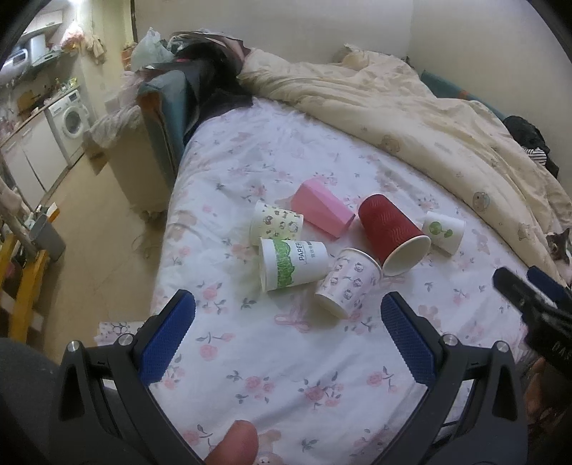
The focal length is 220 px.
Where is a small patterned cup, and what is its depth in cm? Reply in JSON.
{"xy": [275, 223], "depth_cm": 30.1}
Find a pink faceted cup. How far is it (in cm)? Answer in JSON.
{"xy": [321, 209], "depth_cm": 33.8}
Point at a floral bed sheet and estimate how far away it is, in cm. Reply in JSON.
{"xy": [286, 375], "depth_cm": 21.3}
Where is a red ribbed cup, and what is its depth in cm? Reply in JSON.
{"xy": [389, 229], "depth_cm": 29.1}
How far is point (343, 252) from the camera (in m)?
0.274
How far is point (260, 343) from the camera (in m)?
0.238
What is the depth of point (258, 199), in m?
0.408
